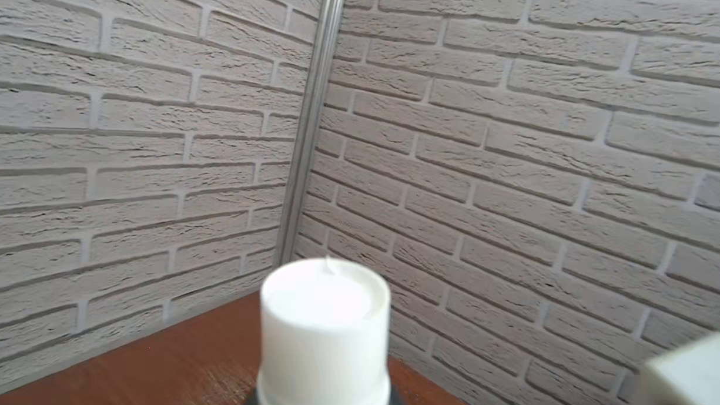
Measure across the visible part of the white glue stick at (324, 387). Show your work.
Physical size ≈ 2.5 cm
Endpoints: (257, 387), (389, 387)
Size in the image = 389 - 257 = 132 px
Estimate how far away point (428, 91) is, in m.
0.701
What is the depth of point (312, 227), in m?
0.873
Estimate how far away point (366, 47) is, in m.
0.769
